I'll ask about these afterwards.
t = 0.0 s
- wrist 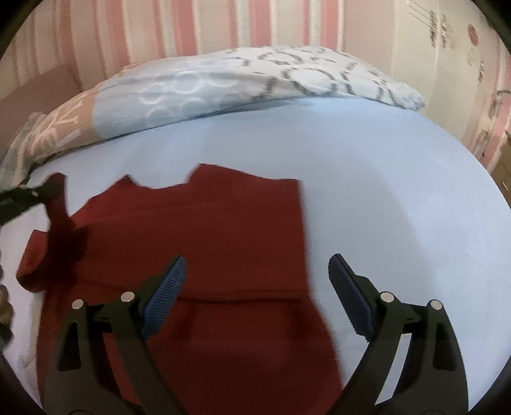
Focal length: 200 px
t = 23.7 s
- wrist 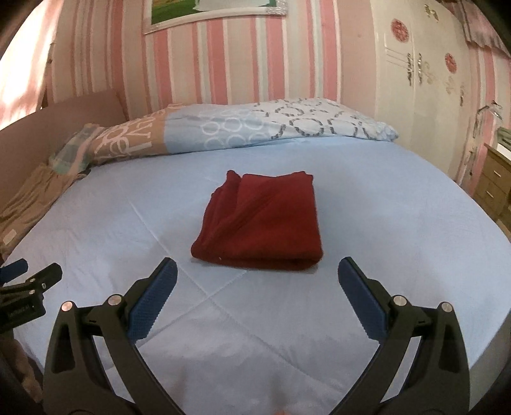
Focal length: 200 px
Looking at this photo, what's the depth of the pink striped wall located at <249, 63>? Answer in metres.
1.441 metres.
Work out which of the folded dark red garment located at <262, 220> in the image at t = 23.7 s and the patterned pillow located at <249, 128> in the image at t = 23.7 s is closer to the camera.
The folded dark red garment.
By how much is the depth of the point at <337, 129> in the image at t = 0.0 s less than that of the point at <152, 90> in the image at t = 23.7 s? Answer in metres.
1.074 metres.
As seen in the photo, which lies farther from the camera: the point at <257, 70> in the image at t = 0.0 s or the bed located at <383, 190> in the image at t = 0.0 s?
The point at <257, 70> in the image at t = 0.0 s.
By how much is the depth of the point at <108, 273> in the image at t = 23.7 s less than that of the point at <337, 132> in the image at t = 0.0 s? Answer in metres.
0.102 metres.
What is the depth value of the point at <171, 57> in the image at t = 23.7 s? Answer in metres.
1.324 metres.
